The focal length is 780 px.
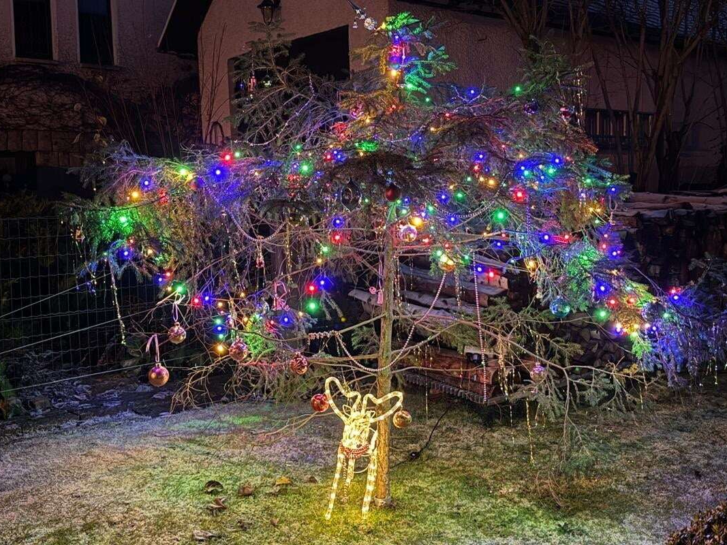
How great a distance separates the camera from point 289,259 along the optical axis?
15.0 ft

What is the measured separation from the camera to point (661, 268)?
7.86 metres

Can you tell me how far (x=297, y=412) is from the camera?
662 centimetres

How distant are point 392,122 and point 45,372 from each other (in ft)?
16.5

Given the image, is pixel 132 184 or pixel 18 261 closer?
pixel 132 184

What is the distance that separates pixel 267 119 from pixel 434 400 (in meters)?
3.40

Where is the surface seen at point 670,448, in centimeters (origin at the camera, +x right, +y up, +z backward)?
(222, -127, -560)

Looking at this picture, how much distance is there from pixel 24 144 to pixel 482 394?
9.60 m

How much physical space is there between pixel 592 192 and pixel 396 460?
2.37 metres

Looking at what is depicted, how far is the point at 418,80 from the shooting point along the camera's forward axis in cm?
398

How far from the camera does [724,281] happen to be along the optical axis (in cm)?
566

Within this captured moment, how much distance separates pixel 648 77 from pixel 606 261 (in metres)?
8.90

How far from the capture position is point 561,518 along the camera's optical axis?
442 centimetres

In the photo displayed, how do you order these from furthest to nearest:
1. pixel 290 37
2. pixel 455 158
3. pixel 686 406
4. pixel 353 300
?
1. pixel 290 37
2. pixel 353 300
3. pixel 686 406
4. pixel 455 158

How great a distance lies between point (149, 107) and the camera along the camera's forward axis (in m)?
13.7

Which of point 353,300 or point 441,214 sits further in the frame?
point 353,300

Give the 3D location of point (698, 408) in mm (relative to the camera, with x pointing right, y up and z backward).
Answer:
(2849, -1158, -6589)

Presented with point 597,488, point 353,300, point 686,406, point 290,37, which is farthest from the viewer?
point 290,37

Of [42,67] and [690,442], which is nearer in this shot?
[690,442]

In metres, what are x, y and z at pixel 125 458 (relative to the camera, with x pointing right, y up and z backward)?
(-1.68, -1.31, -5.54)

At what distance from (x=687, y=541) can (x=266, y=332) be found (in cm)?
271

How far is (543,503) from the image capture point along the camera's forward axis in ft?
15.2

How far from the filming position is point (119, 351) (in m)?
8.16
